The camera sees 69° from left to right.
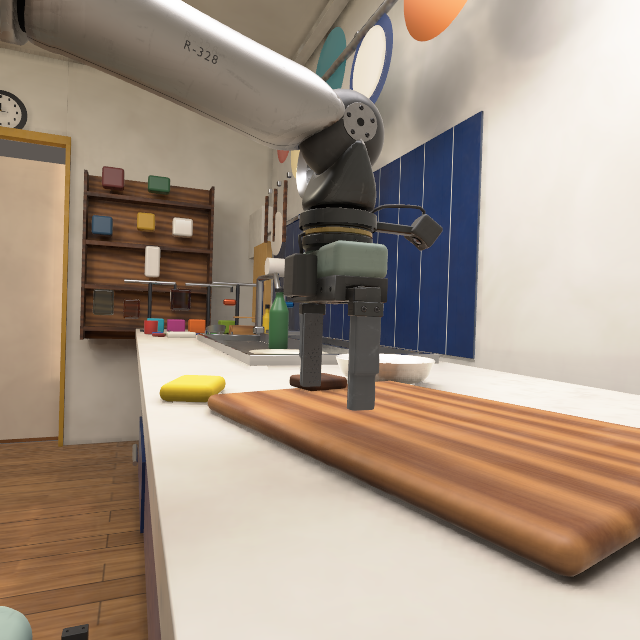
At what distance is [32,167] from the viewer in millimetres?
3521

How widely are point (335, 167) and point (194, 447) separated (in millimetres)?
291

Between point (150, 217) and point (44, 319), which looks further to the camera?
point (44, 319)

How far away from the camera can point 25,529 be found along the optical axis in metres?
2.12

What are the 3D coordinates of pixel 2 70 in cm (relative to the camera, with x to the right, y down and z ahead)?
(-220.3, -173.1, 322.6)

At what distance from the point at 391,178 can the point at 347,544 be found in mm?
1996

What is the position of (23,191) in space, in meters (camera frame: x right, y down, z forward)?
(-2.233, -0.968, 3.503)

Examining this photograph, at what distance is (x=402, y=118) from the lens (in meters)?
2.03

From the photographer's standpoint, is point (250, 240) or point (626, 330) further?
point (250, 240)

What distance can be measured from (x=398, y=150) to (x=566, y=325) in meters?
1.16

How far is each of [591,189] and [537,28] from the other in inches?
21.57

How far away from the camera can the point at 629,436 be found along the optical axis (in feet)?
1.51

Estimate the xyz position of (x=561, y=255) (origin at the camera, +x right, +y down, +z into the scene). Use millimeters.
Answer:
(652, -174, 1256)

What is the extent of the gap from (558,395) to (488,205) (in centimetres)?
85.9

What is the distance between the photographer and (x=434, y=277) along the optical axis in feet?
5.80

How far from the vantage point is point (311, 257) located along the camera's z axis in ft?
1.30

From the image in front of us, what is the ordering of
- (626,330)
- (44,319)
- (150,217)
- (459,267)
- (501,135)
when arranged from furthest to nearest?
1. (44,319)
2. (150,217)
3. (459,267)
4. (501,135)
5. (626,330)

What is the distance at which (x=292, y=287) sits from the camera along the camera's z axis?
0.39 metres

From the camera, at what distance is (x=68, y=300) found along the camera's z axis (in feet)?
11.19

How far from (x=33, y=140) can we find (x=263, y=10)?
186.9cm

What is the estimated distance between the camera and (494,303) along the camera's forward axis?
4.869 feet

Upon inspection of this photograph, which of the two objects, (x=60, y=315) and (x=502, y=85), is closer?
(x=502, y=85)

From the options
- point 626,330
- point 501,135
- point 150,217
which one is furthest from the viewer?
point 150,217
